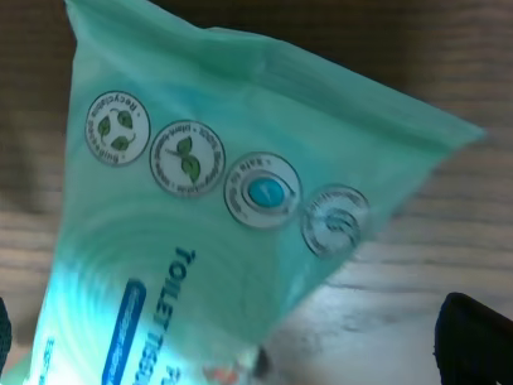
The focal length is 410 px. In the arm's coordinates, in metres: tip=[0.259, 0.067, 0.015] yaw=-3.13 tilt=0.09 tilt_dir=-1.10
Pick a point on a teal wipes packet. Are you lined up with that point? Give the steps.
Teal wipes packet: at (247, 157)
Going straight down, the gripper lands at: (197, 323)
Gap right in the picture: about 0.009 m
Gap up in the picture: about 0.041 m
Picture right, in the arm's axes = (cos(yaw), sin(yaw)) = (cos(-3.13), sin(-3.13)) = (-1.000, -0.012)
Picture up, in the arm's axes = (-sin(yaw), cos(yaw)) = (0.012, -1.000)
Move = gap right * picture right + gap up * picture up = 0.009 * (-1.000, -0.012) + 0.041 * (0.012, -1.000) = (-0.009, -0.041) m
Target = tip + move = (0.259, 0.067) + (-0.009, -0.041) = (0.250, 0.026) m
Length of the move = sqrt((-0.009)^2 + (-0.041)^2) = 0.042 m
Lined up (within 0.02 m)? 0.042 >= 0.02, so no
